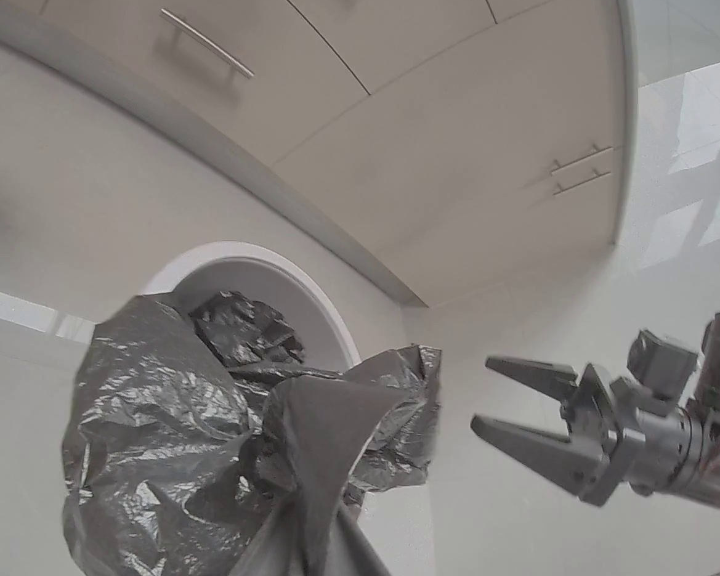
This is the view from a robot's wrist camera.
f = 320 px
Of the point at (116, 161) and the point at (308, 352), the more remote from the camera is the point at (116, 161).
The camera sees the point at (541, 326) at a depth of 0.939 m.
Along the camera's viewing axis, the point at (166, 135) is 0.521 m out.
Looking at the point at (453, 327) and the point at (254, 170), what sits nearer the lens is the point at (254, 170).
The distance between the lens and the point at (288, 198) is 0.724 m.
As the crow flies, the point at (166, 135) to the point at (308, 352) is 0.521 m.
